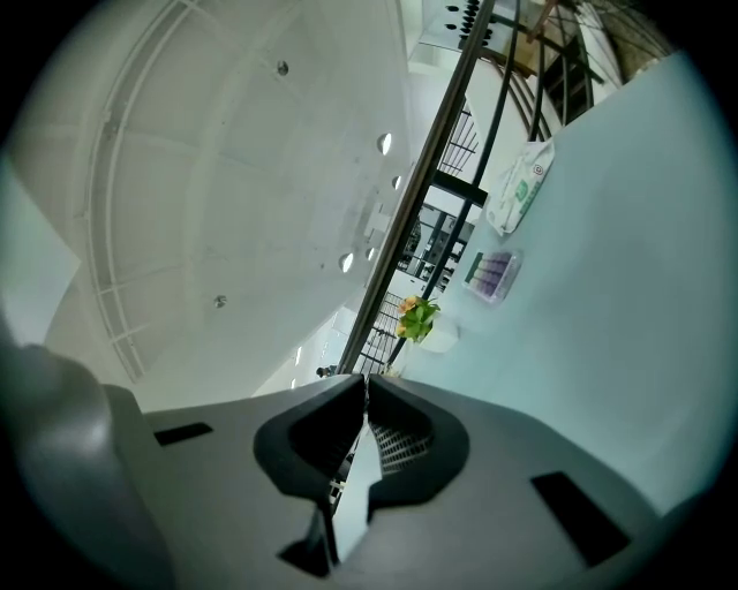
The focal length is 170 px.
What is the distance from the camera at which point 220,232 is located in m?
2.076

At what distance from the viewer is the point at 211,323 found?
91.87 inches

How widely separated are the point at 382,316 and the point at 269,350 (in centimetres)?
369.1

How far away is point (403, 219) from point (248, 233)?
2992 mm

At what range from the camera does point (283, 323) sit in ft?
11.191

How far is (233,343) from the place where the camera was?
7.868ft

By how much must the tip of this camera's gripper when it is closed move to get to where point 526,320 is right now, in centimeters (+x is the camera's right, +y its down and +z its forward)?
(20.5, -1.5, 6.9)

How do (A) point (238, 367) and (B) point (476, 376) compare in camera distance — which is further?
(A) point (238, 367)

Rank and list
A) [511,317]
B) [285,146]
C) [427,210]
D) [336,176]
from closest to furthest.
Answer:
1. [511,317]
2. [285,146]
3. [336,176]
4. [427,210]

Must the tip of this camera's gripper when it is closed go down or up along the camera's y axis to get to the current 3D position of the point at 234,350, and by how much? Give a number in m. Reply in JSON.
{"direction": "down", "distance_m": 0.912}

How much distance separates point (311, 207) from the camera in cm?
368.2

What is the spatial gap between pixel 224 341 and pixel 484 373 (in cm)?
338.9

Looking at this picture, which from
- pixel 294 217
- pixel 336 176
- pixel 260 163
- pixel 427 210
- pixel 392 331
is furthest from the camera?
pixel 427 210

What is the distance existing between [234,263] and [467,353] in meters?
3.346

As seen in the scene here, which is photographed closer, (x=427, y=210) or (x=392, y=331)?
(x=392, y=331)

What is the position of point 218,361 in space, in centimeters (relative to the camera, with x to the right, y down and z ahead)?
(-226.5, 104.6, 200.7)

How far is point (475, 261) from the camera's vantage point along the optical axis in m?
0.347

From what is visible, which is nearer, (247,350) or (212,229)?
(212,229)

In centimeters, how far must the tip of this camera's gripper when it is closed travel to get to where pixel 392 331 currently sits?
523.0

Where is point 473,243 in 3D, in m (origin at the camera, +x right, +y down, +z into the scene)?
(0.305, -0.141, 0.463)

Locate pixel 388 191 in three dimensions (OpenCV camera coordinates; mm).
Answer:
(617, -3475, 5577)

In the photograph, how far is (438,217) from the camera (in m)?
6.126

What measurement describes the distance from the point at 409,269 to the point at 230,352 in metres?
6.281

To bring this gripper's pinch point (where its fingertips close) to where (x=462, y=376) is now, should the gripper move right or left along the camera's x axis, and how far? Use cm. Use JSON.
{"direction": "right", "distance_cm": 16.5}

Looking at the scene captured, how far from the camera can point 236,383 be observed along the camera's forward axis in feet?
6.503

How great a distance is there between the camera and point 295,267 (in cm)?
396.0

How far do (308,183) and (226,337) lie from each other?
3371 mm
